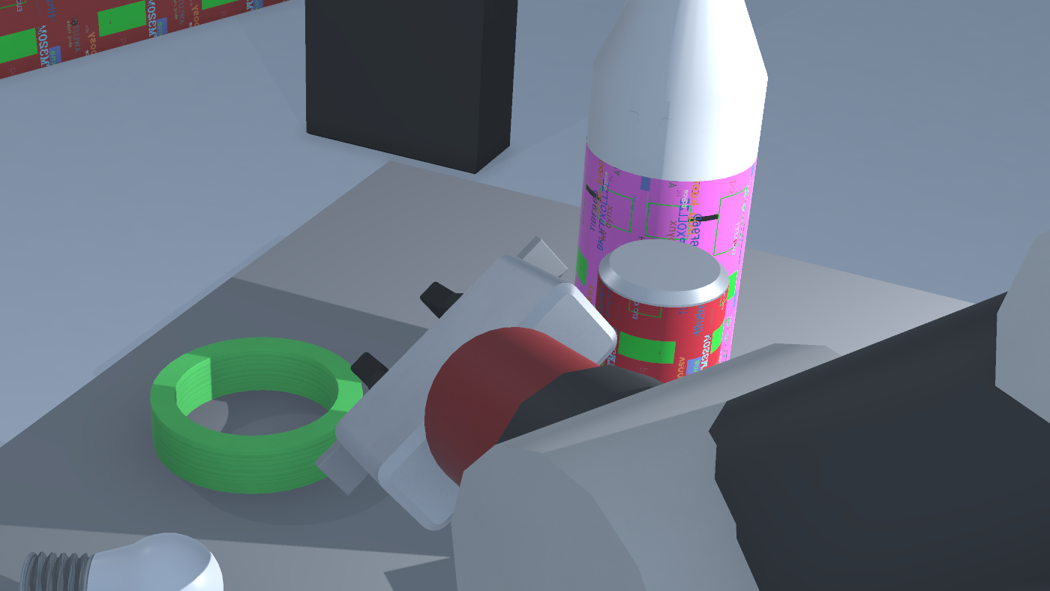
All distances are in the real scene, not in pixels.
the spot at pixel <68, 412> to the spot at pixel <724, 140> dist: 13.4 inches
estimated depth of the spot at pixel <893, 261>: 105.9 inches
spatial distance the spot at pixel <624, 196> to the spot at pixel <538, 136>: 93.9 inches
the spot at pixel <347, 196> to the spot at pixel <219, 467> dist: 12.3 inches
measured depth of the spot at pixel <347, 196>: 39.3 inches
the spot at pixel <68, 412> depth estimate: 30.4 inches
the spot at pixel <219, 467> vs the spot at pixel <538, 136> nearer: the spot at pixel <219, 467>
